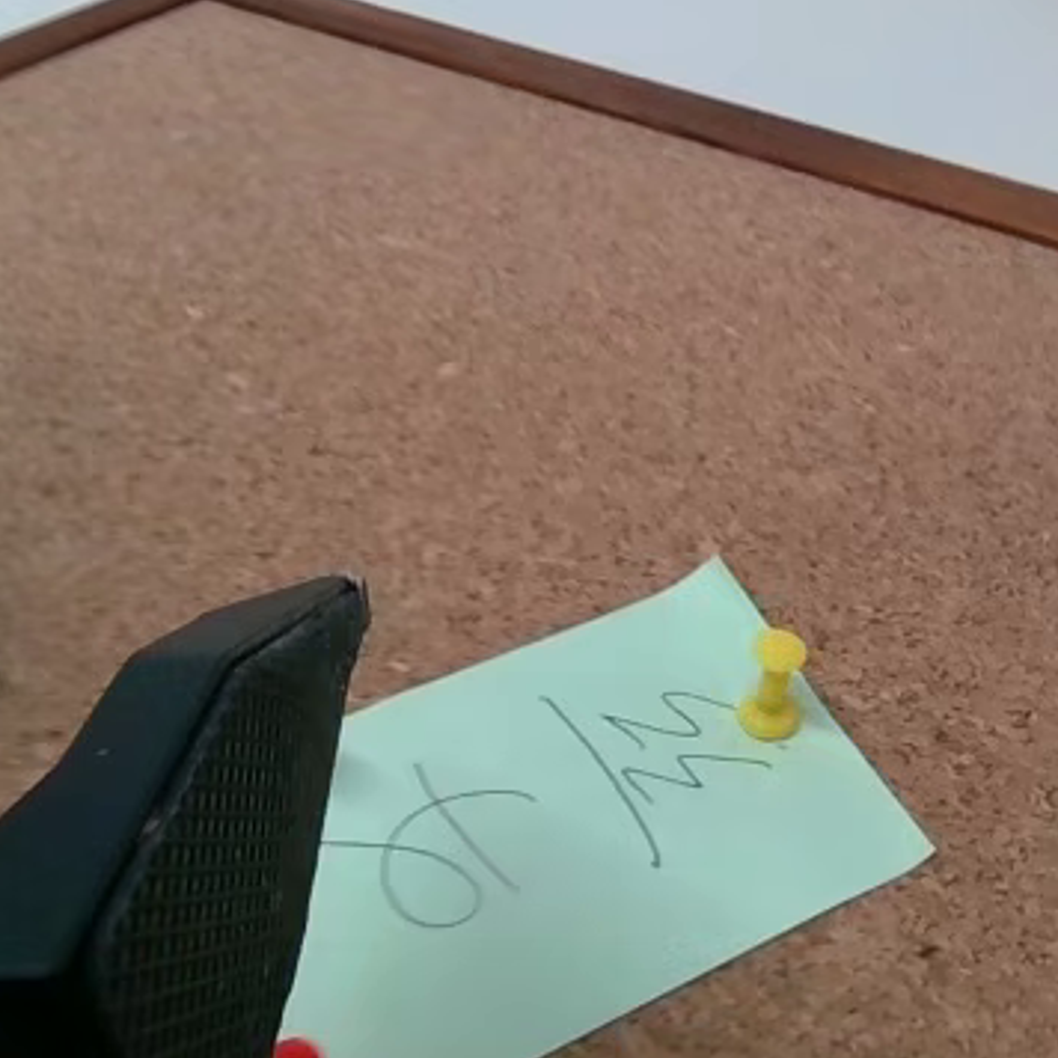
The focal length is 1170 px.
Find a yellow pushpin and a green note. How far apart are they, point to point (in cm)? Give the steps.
Yellow pushpin: pixel (771, 687), depth ~ 14.1 cm
Green note: pixel (578, 875), depth ~ 13.1 cm
Offset in the image plane ~ 3.0 cm
Depth offset = 14.1 - 13.1 = 1.0 cm
Straight-line distance = sqrt(offset in the image plane**2 + depth offset**2) = sqrt(3.0**2 + 1.0**2) = 3.2 cm
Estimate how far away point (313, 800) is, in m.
0.086
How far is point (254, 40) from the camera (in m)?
0.313
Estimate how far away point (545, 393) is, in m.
0.196
